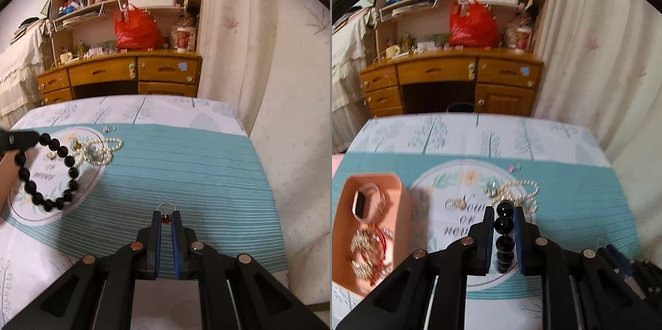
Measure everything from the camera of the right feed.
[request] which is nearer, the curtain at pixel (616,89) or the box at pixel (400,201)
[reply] box
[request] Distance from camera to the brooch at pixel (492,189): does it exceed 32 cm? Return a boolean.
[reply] False
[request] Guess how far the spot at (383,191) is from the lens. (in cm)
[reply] 20.9
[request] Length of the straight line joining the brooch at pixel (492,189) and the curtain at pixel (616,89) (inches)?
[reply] 16.4
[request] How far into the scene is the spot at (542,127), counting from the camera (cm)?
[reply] 36.4
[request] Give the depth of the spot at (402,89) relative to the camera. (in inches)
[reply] 31.1
